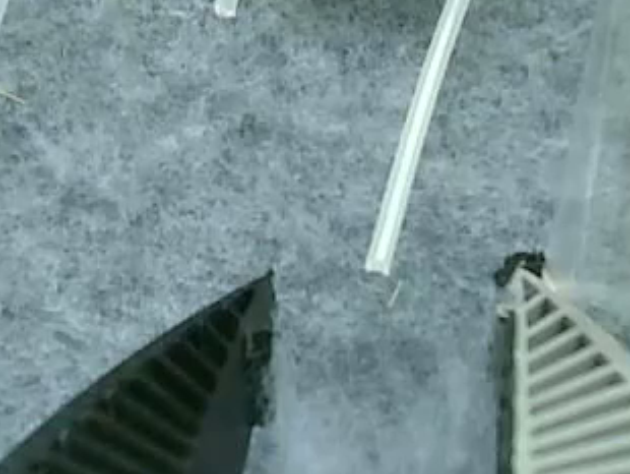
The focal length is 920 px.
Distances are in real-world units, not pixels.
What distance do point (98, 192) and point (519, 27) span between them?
0.07 metres

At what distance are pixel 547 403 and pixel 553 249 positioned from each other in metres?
0.03

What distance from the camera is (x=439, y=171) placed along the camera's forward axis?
0.13 metres

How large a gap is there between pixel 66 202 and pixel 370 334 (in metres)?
0.05

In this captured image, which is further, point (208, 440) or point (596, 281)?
point (596, 281)

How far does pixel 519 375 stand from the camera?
0.11 m

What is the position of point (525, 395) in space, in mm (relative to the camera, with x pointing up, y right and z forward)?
(-18, 23, 104)

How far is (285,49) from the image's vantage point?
0.14 meters

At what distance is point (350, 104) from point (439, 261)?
0.03m

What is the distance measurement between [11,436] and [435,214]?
0.07 metres

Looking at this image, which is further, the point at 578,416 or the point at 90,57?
the point at 90,57

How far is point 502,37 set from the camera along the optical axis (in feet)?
0.43

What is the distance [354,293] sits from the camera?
136 mm

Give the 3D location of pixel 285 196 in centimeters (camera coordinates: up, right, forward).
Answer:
(0.6, -0.4, 13.7)

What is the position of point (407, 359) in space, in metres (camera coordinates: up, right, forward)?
(-0.018, 0.013, 0.135)

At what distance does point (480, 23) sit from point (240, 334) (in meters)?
0.06

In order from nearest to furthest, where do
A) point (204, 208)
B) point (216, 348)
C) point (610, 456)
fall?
1. point (610, 456)
2. point (216, 348)
3. point (204, 208)

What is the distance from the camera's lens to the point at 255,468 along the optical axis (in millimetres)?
138

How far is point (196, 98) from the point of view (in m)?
0.14

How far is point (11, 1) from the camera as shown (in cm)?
14.2

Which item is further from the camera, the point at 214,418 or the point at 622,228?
the point at 622,228

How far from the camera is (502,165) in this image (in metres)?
0.13

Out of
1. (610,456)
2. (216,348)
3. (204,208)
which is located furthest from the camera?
(204,208)
